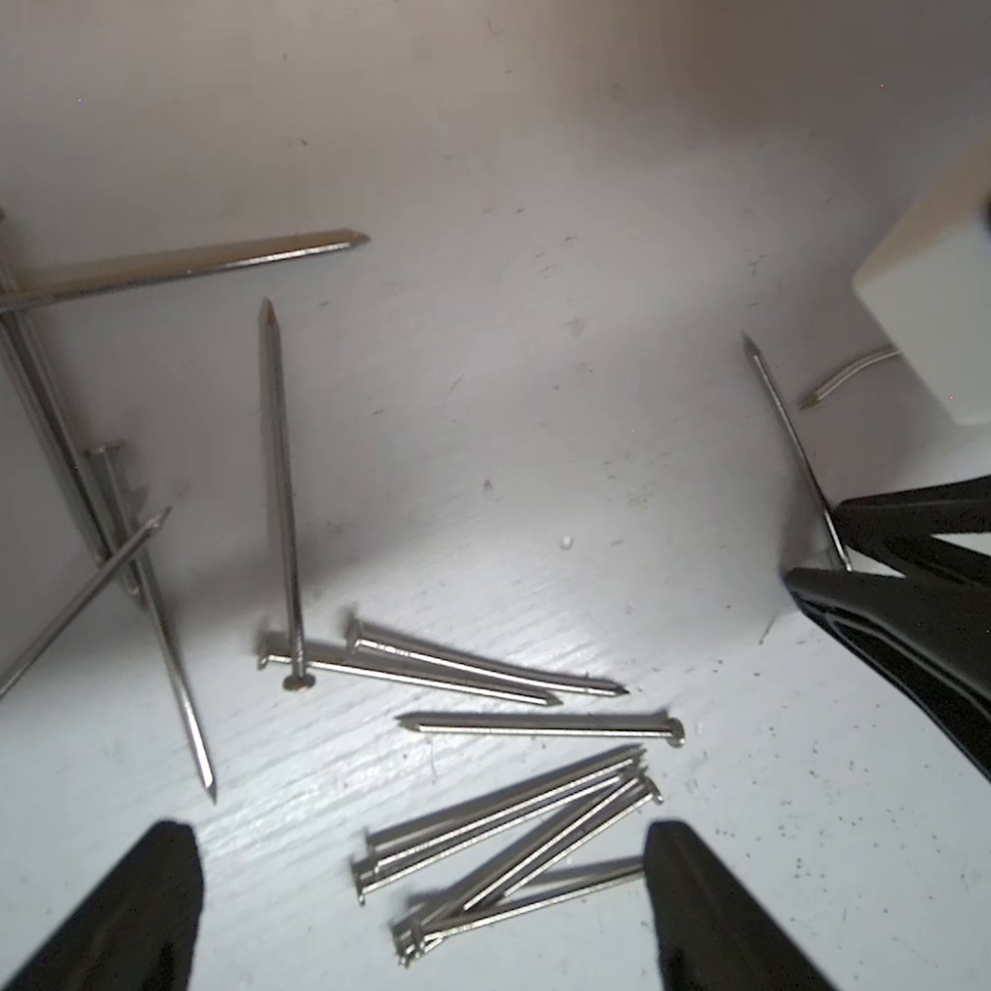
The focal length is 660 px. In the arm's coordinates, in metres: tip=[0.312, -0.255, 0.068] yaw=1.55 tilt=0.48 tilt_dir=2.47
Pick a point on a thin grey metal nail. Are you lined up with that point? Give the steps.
Thin grey metal nail: at (370, 639)
Spot straight below the gripper: (356, 697)
Error right in the image ≈ 0.003 m
Error up in the image ≈ 0.013 m
Image right, in the arm's axes = (cos(yaw), sin(yaw)) = (cos(1.55), sin(1.55)) = (0.021, 1.000)
Image up, in the arm's axes = (-sin(yaw), cos(yaw)) = (-1.000, 0.021)
Move = error right × image right + error up × image up = 0.003 × (0.021, 1.000) + 0.013 × (-1.000, 0.021) = (-0.013, 0.003) m
Goal = tip + move = (0.312, -0.255) + (-0.013, 0.003) = (0.299, -0.252) m
Distance to move = √((-0.013)² + 0.003²) = 0.013 m
Lined up (within 0.02 m)? 0.013 < 0.02, so yes
